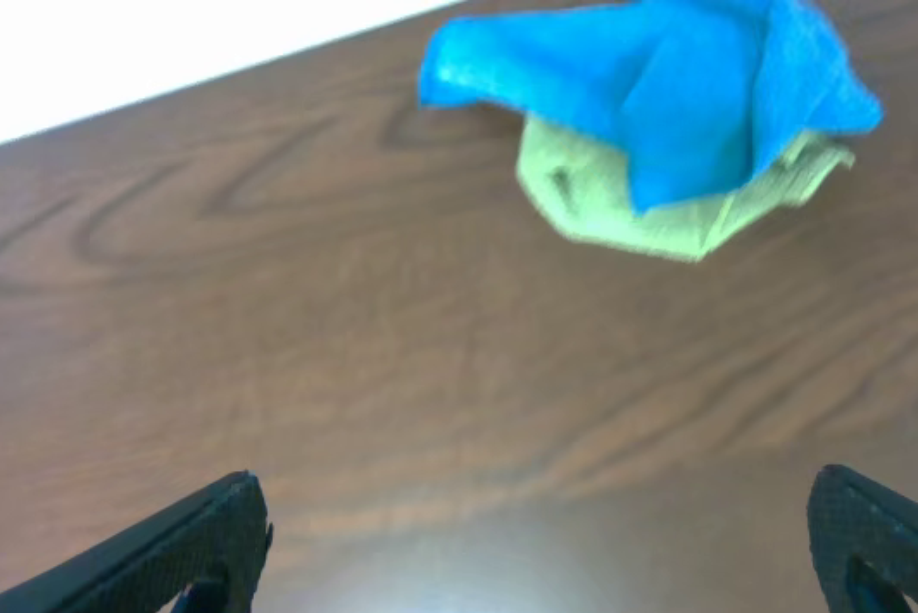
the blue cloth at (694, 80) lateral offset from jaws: 9 centimeters right
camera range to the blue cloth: 30 centimeters
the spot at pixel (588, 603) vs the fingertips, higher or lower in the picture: lower
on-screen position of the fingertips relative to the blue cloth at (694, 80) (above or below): below
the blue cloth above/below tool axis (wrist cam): 6 centimeters up
